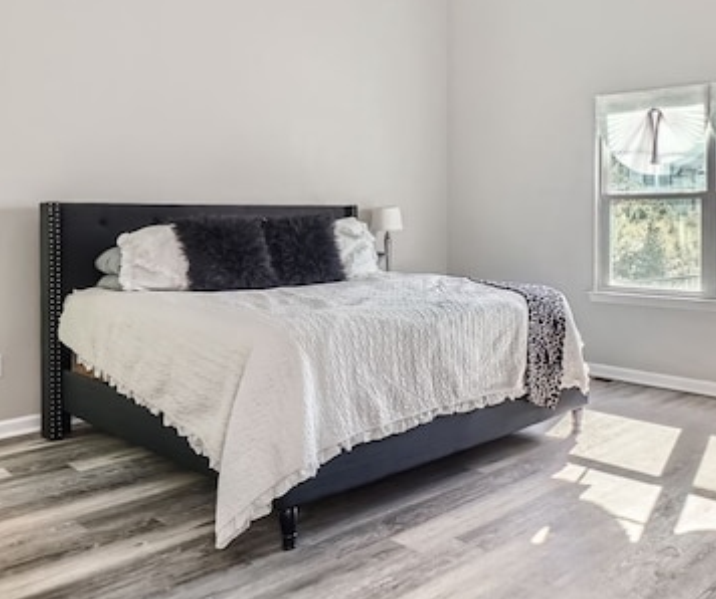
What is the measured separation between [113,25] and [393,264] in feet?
8.88

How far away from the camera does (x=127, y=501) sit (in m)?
3.05

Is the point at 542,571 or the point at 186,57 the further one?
the point at 186,57

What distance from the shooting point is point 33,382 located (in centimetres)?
395

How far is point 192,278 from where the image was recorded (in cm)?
376

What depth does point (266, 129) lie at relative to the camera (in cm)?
480

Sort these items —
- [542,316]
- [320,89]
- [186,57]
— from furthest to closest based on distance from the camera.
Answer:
[320,89]
[186,57]
[542,316]

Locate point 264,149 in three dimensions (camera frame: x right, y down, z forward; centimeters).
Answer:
(-61, -99, 481)

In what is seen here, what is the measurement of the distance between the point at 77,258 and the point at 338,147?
2.12 meters

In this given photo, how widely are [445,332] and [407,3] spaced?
349 centimetres

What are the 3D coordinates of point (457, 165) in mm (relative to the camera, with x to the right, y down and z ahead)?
(809, -1095, 5980)

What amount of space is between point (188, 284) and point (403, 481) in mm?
1414

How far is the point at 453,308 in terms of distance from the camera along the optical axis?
3206mm

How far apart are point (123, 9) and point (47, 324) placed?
1.77 meters

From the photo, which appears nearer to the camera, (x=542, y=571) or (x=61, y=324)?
(x=542, y=571)

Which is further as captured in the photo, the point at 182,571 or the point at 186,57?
the point at 186,57

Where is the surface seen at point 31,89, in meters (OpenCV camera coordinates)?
(-1.68, -1.08, 3.75)

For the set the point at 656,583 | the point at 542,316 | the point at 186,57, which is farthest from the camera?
the point at 186,57

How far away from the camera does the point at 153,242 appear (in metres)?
3.80

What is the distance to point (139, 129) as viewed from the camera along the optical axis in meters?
4.18

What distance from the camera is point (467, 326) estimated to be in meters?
3.21

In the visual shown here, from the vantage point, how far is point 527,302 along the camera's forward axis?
11.7 ft

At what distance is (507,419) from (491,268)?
2.45 m
